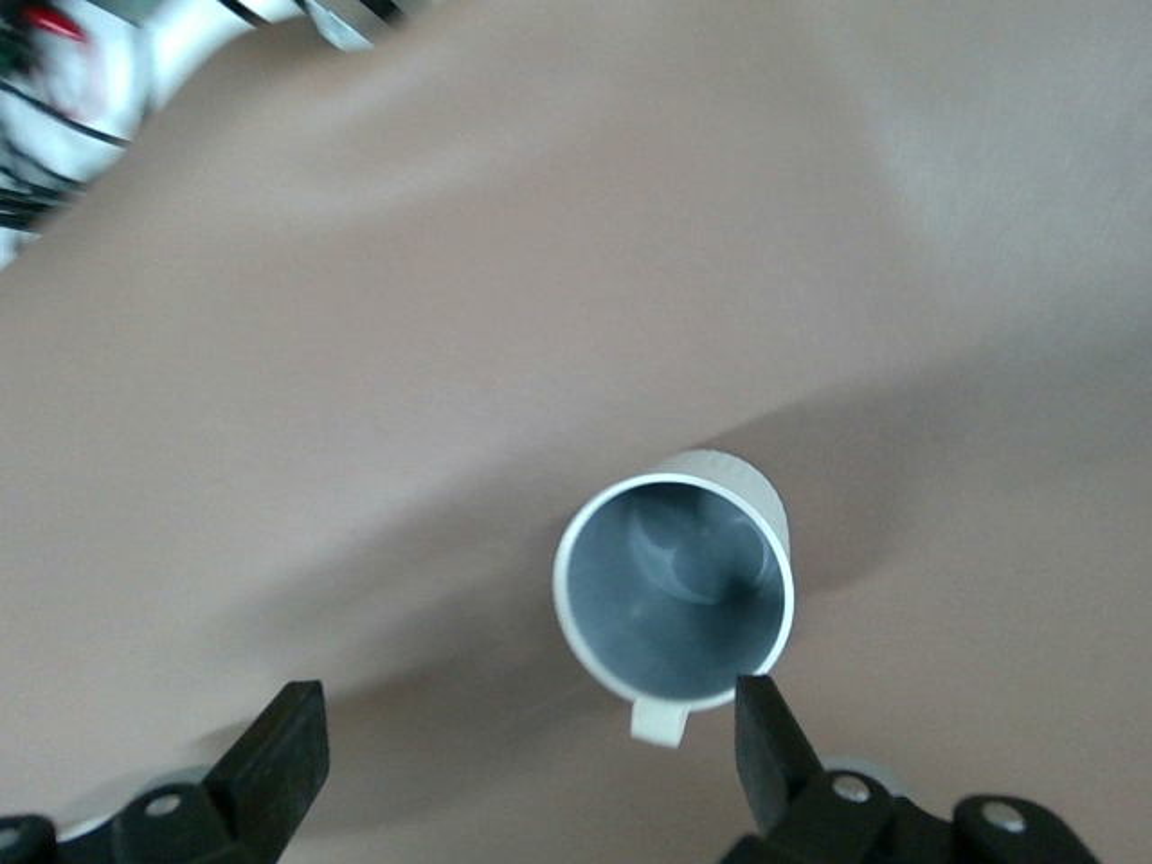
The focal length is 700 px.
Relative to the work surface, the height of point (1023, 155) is 0.000 meters.
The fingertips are 0.180 meters off the work surface.
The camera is 0.327 meters above the work surface.
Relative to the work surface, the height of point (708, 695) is 0.090 meters.
